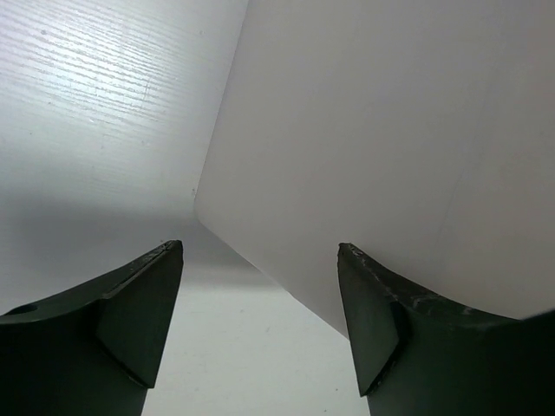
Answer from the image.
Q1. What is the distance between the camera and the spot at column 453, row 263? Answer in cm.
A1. 11 cm

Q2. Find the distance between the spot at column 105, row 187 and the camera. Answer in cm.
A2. 27 cm

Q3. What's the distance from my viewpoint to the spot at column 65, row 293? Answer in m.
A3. 0.09 m

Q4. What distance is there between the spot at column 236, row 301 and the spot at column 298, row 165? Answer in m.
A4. 0.22 m

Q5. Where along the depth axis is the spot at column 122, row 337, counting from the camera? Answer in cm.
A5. 9 cm

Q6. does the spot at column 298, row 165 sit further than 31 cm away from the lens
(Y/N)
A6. N

